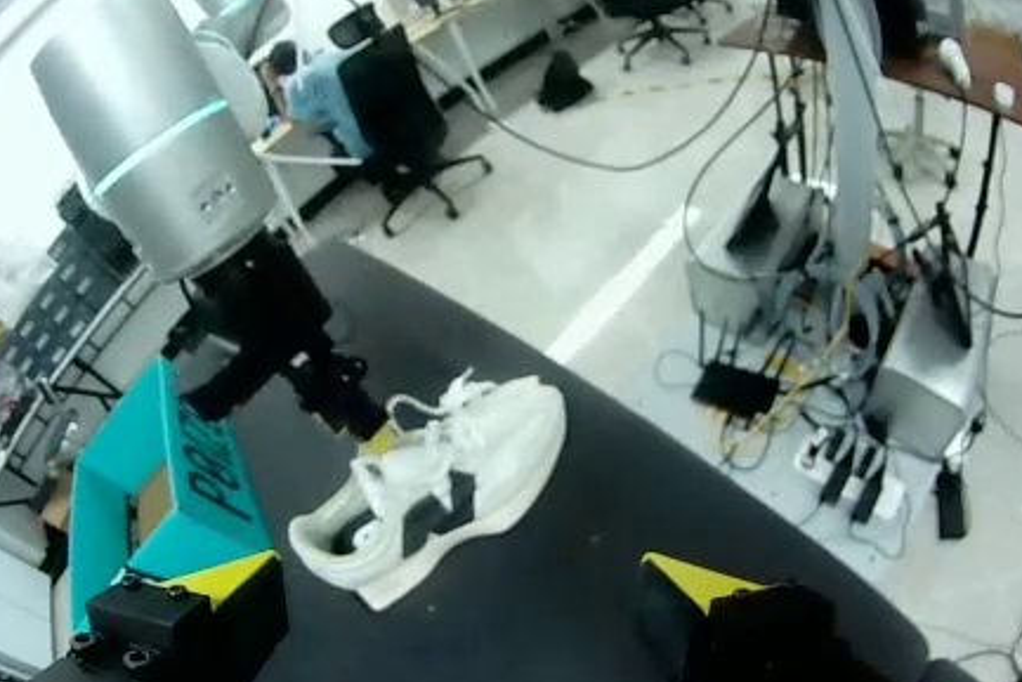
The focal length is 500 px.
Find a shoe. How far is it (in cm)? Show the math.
Pixel: (459, 477)
Endpoints: (350, 588), (523, 378)
Size in pixels = sqrt((523 - 350)^2 + (588 - 378)^2) = 272 px
True size: about 25.6 cm
Depth = focal length * true size / size in pixels = 500 * 25.6 / 272 = 47.1 cm
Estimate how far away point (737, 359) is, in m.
1.112
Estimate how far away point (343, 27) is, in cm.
168.0
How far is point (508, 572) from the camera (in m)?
0.426
